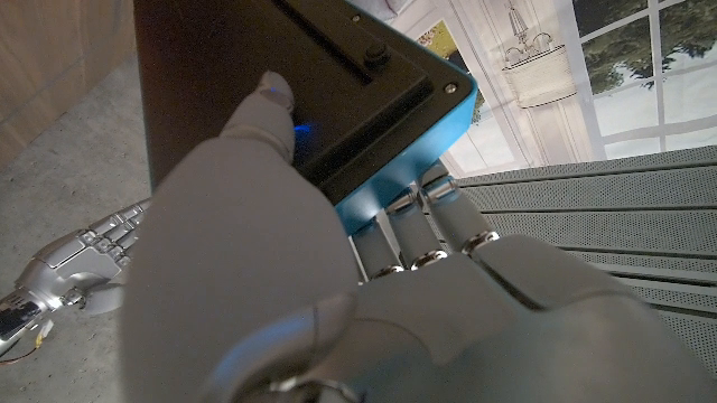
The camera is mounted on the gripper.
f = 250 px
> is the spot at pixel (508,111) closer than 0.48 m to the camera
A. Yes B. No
B.
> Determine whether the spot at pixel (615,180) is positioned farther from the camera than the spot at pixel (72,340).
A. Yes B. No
A.
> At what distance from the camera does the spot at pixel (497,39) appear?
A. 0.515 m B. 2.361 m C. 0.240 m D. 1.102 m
A.
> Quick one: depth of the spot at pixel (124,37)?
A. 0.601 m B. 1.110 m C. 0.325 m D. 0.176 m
A.
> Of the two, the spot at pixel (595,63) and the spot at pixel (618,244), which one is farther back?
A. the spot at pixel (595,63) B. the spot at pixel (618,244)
B.
